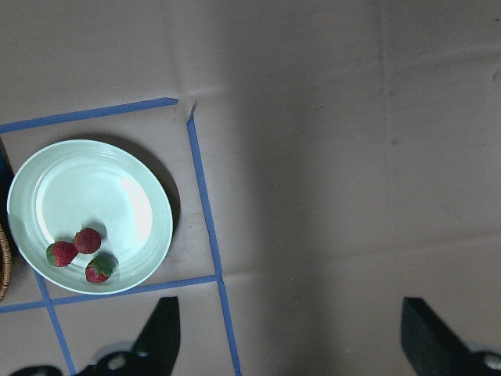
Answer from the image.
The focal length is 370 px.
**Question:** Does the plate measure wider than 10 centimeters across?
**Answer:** yes

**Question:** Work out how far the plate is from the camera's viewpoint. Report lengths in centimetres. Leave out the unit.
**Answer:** 45.4

